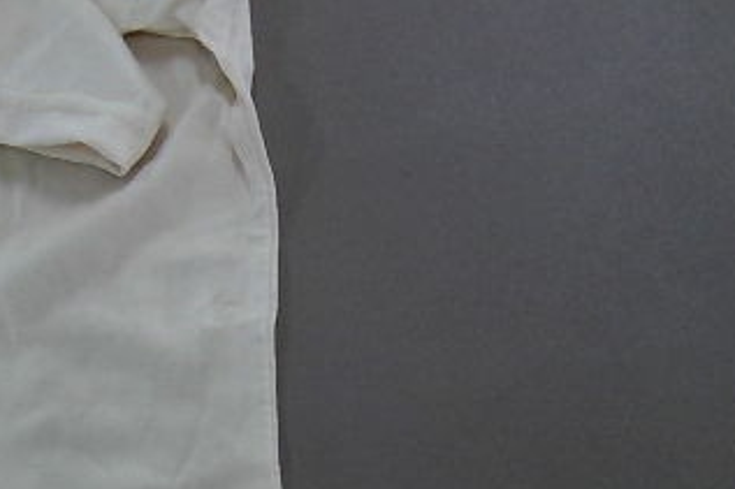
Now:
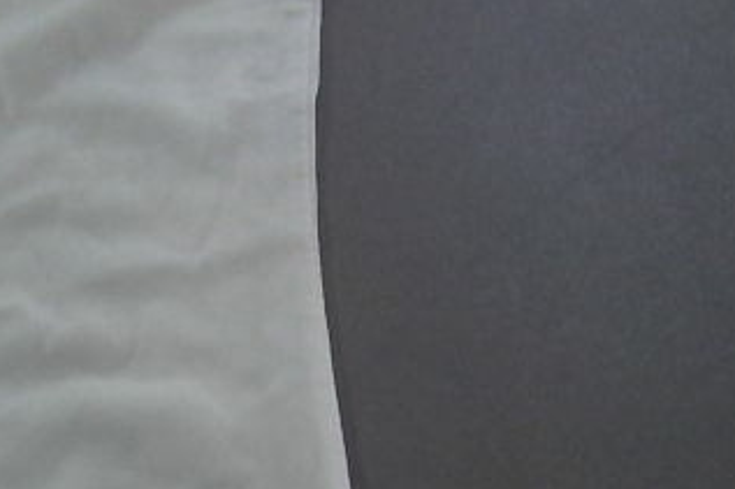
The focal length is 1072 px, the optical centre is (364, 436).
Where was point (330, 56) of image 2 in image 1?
[287, 281]
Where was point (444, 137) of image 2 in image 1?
[386, 364]
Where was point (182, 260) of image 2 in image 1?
[165, 483]
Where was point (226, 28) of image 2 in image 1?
[196, 252]
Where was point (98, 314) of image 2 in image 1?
out of view
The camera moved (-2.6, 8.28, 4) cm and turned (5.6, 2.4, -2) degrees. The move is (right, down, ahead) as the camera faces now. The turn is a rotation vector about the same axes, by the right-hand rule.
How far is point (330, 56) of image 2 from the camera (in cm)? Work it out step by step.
In image 1: (287, 281)
Lens distortion: small
Without the rotation = (287, 281) rotated by (-5.6, -2.4, 2) degrees = (246, 383)
Parallax in y = 383 - 56 = 327 px
Pixels from centre = 383 - 436 = -53 px
Depth = (focal length * move down - pixels from centre * move ahead) / parallax = (1072 * 8.28 - (-53) * 4) / 327 = (8876.16 - (-212)) / 327 = 9088.16 / 327 = 27.8 cm
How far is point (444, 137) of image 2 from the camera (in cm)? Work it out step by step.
In image 1: (386, 364)
Lens distortion: small
Without the rotation = (386, 364) rotated by (-5.6, -2.4, 2) degrees = (342, 469)
Parallax in y = 469 - 137 = 332 px
Pixels from centre = 469 - 436 = 33 px
Depth = (focal length * move down - pixels from centre * move ahead) / parallax = (1072 * 8.28 - 33 * 4) / 332 = (8876.16 - 132) / 332 = 8744.16 / 332 = 26.3 cm
